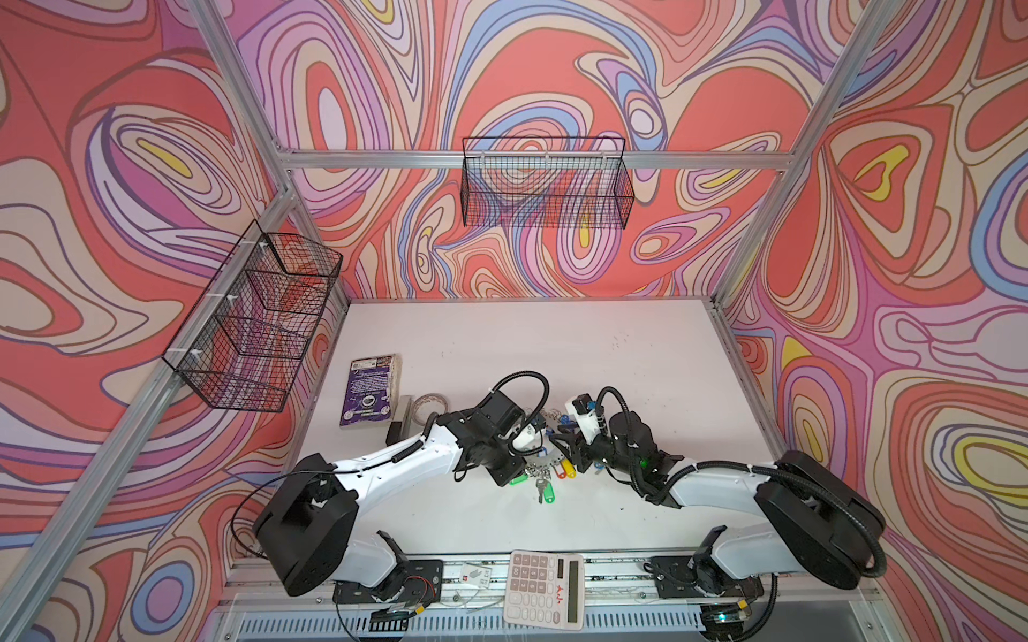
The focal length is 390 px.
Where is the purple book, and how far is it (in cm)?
(371, 397), 97.5 cm
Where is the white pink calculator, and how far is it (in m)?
(542, 589), 0.720 m
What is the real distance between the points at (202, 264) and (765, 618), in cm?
119.8
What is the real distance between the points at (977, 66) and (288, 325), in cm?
132.6
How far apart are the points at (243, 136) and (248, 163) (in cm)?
5.3
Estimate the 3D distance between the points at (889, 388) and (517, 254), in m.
0.88
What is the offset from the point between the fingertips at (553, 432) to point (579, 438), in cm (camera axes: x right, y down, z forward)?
4.2, -0.8, -8.8
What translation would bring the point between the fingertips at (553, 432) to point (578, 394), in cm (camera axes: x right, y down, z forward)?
4.2, -9.4, -7.7
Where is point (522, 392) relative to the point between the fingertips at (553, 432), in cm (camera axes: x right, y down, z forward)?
-6.9, -10.5, -13.2
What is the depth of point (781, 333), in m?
0.99
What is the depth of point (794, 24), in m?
0.76
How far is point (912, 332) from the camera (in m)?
0.66
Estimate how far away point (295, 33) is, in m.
0.75
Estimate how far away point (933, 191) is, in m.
0.63
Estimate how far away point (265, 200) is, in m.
0.90
